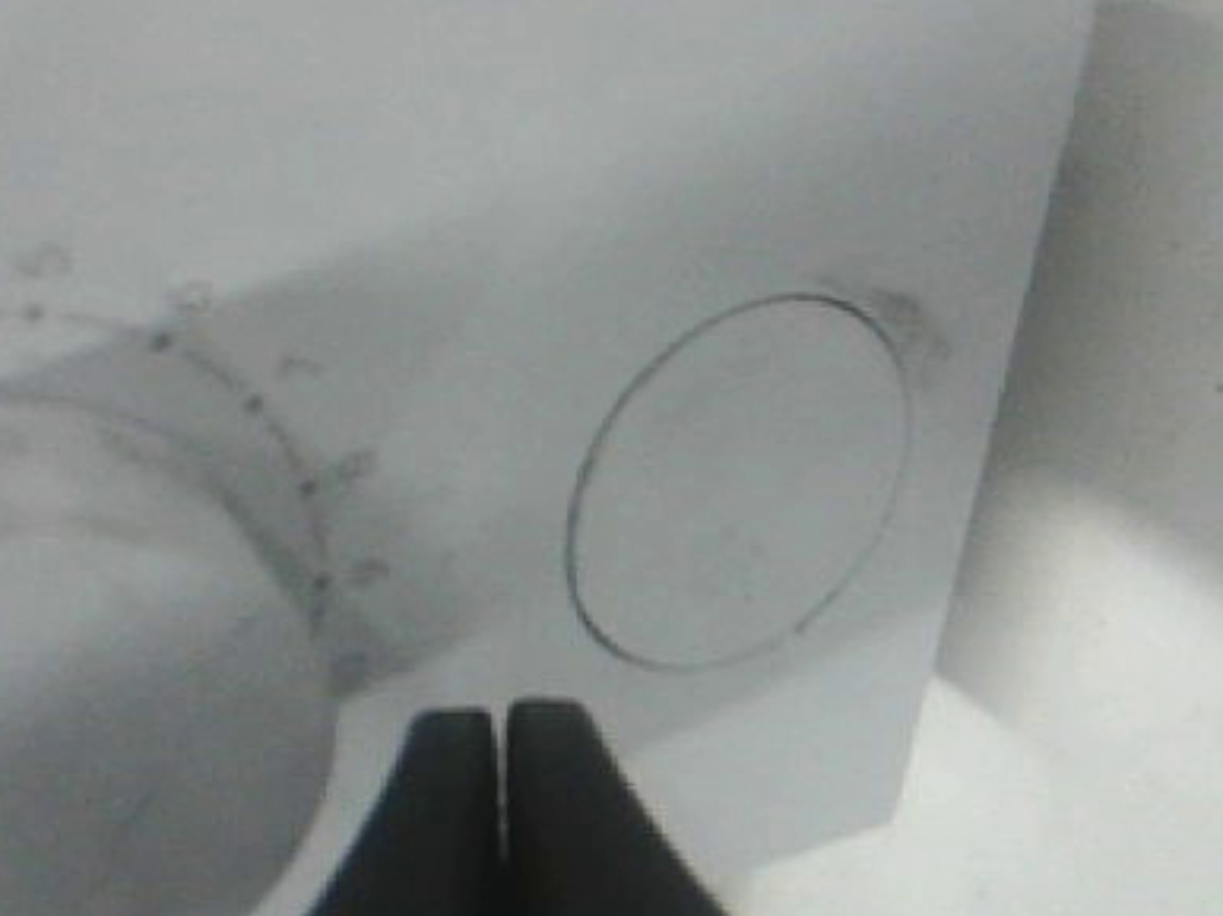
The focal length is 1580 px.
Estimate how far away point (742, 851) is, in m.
0.156
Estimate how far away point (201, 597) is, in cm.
9.2
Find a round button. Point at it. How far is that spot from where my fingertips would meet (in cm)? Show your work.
Where the fingertips would meet: pixel (470, 822), depth ≈ 12.0 cm
Round button: pixel (742, 470), depth ≈ 13.1 cm
Forward = object depth - fingertip depth = 13.1 - 12.0 = 1.1 cm
Right of the fingertips ≈ 2.3 cm
Down from the fingertips ≈ -2.6 cm
Distance = √(forward² + right² + down²) = √(1.1² + 2.3² + (-2.6)²) = 3.6 cm
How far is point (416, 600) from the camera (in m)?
0.120
